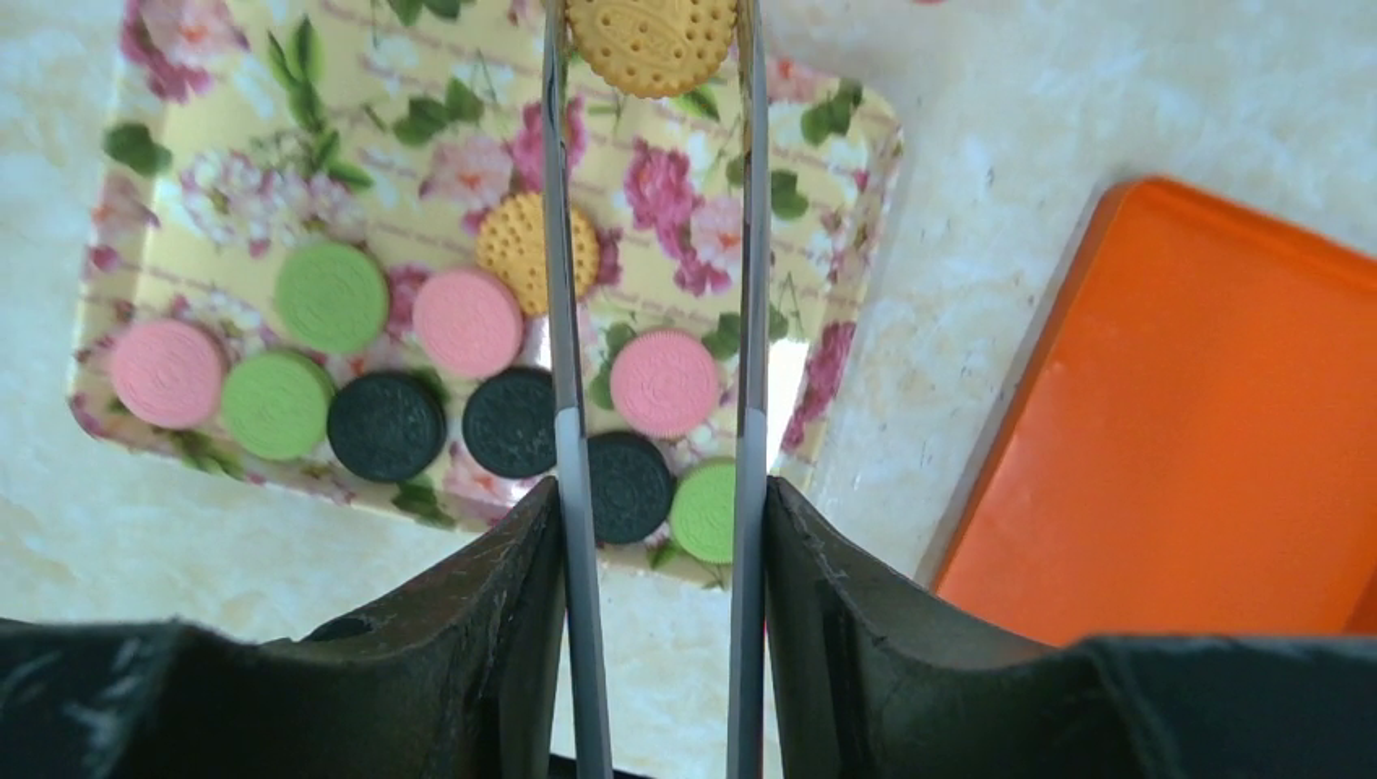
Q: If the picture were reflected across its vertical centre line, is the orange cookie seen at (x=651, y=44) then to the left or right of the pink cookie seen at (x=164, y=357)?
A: left
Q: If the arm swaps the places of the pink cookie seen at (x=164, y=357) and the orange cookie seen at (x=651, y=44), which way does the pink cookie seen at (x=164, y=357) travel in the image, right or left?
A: right
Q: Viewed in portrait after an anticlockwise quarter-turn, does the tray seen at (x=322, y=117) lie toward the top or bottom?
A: bottom
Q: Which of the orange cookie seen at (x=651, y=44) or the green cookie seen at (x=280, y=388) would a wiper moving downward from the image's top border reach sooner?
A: the orange cookie
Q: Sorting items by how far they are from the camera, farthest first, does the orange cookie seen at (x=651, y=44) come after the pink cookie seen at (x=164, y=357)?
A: yes
